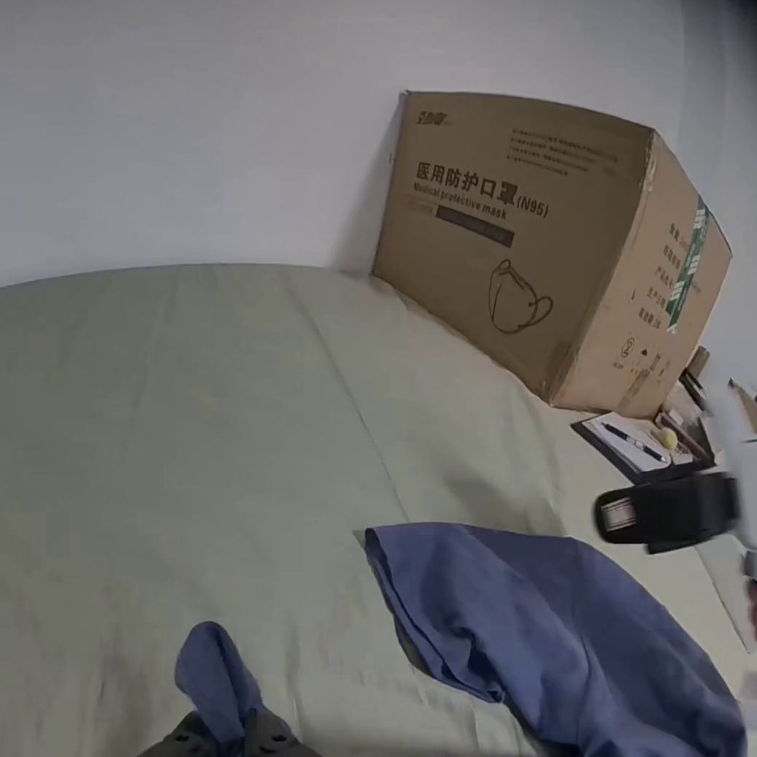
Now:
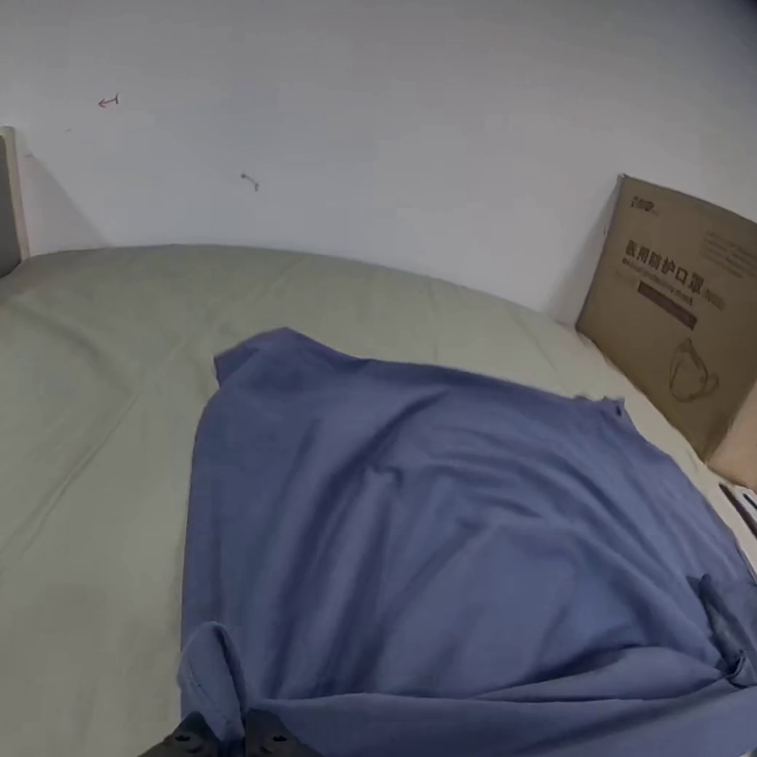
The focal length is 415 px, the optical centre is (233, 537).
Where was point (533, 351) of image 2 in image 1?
[298, 333]
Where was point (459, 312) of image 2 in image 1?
[203, 308]
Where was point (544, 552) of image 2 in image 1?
out of view
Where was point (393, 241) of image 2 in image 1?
[135, 237]
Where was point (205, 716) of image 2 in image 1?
on the gripper
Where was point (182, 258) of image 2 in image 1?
out of view
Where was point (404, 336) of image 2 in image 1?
[98, 388]
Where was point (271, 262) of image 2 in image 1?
out of view
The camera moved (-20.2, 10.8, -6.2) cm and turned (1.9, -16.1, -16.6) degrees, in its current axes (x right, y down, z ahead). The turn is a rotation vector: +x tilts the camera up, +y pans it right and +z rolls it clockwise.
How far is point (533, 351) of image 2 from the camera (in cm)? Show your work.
In image 1: (298, 333)
Lens distortion: too large to triangulate
Depth ~ 53.1 cm
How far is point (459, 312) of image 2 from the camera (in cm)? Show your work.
In image 1: (203, 308)
Lens distortion: too large to triangulate
Depth ~ 60.5 cm
